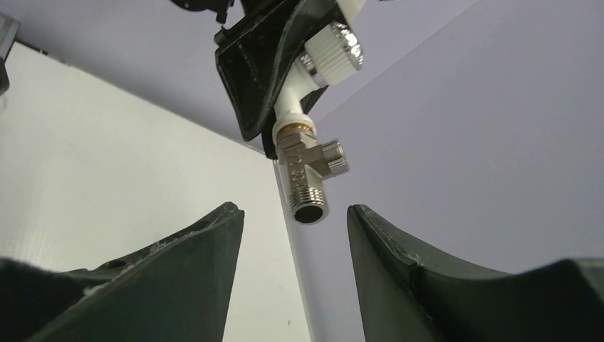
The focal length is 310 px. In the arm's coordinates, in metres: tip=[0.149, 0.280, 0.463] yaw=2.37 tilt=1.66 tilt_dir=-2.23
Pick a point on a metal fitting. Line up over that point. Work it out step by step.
Metal fitting: at (313, 160)
Going straight down, the gripper lands at: (294, 207)
Gap right in the image ≈ 0.003 m
Gap up in the image ≈ 0.029 m
Image right, in the arm's axes = (cos(yaw), sin(yaw)) = (cos(2.37), sin(2.37)) = (-0.717, 0.697)
Image up, in the arm's axes = (-sin(yaw), cos(yaw)) = (-0.697, -0.717)
Move = gap right * image right + gap up * image up = 0.003 * (-0.717, 0.697) + 0.029 * (-0.697, -0.717) = (-0.022, -0.019) m
Goal = tip + move = (0.149, 0.280) + (-0.022, -0.019) = (0.127, 0.261) m
Distance to move = sqrt((-0.022)^2 + (-0.019)^2) = 0.029 m
Lined up before the move (within 0.02 m)? 0.029 >= 0.02, so no
